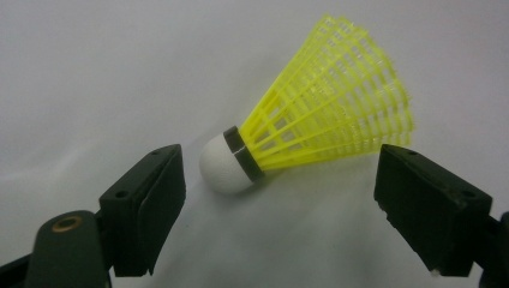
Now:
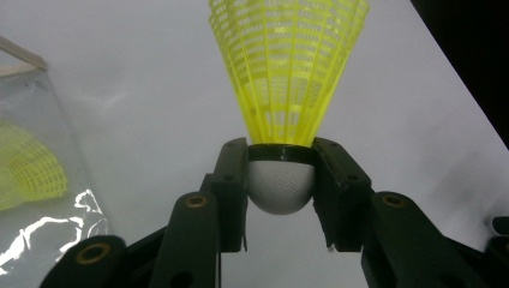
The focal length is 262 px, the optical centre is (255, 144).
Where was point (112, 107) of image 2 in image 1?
[65, 176]
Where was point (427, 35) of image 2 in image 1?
out of view
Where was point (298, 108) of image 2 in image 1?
moved
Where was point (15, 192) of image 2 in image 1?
out of view
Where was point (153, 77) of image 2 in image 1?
[129, 100]
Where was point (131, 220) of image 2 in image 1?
out of view
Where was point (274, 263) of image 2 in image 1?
out of view
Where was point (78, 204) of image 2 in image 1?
out of view
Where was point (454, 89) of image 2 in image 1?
out of view
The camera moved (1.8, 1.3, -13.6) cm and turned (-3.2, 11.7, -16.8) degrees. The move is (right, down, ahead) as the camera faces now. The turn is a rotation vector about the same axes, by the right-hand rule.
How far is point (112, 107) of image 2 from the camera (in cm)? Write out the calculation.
In image 1: (65, 176)
Lens distortion: small
With the camera's turn undone = (65, 176) rotated by (3.2, -11.7, 16.8) degrees = (-31, 90)
Disparity in x = -31 - 112 = -143 px
Pixels from centre = -31 - 255 = -286 px
Depth = (focal length · move right - pixels from centre · move ahead) / disparity = (262 · 1.8 - (-286) · (-13.6)) / (-143) = (471.6 - 3889.6) / (-143) = -3418 / (-143) = 23.9 cm
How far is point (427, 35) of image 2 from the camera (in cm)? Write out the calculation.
In image 1: out of view, so can't triangulate
Estimated depth ≈ 44.8 cm
